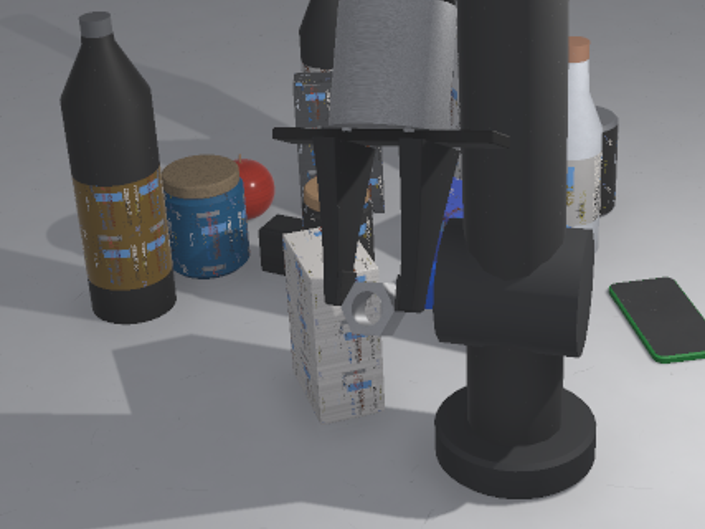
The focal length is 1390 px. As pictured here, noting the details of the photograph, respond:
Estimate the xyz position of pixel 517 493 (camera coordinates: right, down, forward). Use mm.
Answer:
(131, 182, 1122)

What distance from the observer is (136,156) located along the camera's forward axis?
1317 millimetres

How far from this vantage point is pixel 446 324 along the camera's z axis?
108.4cm

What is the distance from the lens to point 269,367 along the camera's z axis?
131.5cm

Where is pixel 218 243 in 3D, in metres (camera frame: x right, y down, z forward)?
(-0.140, -0.022, 1.447)

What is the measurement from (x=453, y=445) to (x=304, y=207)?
31.2 centimetres

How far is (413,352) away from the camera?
132.6 cm

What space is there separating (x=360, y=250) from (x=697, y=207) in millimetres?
522

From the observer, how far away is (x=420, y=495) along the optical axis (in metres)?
1.140

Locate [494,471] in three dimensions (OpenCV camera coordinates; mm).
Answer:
(113, 165, 1117)

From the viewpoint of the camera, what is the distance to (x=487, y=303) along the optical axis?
3.490 feet

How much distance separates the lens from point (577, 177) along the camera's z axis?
142.3 centimetres

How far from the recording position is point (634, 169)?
1.653m

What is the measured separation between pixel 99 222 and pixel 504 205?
480 mm

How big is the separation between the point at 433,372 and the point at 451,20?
66.7cm

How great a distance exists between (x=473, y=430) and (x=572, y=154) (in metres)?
0.377

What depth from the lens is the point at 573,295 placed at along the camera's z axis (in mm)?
1044
